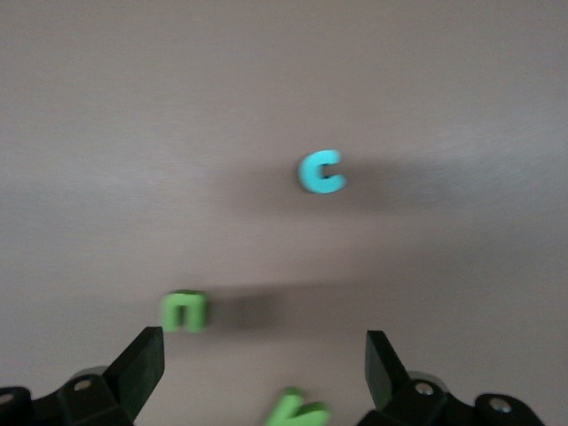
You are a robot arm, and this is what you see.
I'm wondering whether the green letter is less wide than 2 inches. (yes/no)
yes

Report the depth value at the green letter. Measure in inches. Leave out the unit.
8.4

